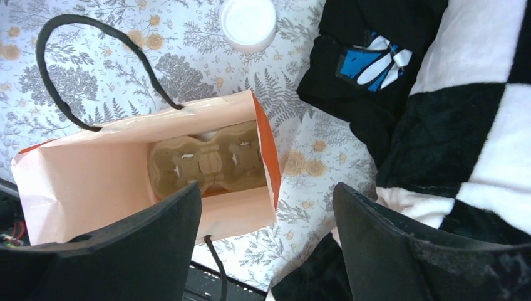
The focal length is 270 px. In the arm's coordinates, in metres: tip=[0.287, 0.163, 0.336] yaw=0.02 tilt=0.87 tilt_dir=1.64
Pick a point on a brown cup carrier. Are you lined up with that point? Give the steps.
Brown cup carrier: at (220, 161)
Going straight down, the gripper lands at: (281, 162)
Error right in the image ≈ -0.099 m
Error up in the image ≈ 0.004 m
Image right, in the arm's axes = (cos(yaw), sin(yaw)) = (cos(0.02), sin(0.02)) = (1.000, 0.020)
Image up, in the arm's axes = (-sin(yaw), cos(yaw)) = (-0.020, 1.000)
Move = error right × image right + error up × image up = -0.099 × (1.000, 0.020) + 0.004 × (-0.020, 1.000) = (-0.099, 0.002) m
Target = tip + move = (0.287, 0.163) + (-0.099, 0.002) = (0.188, 0.165) m
Length of the move = √((-0.099)² + 0.002²) = 0.099 m
Lined up (within 0.02 m)? 0.099 ≥ 0.02, so no
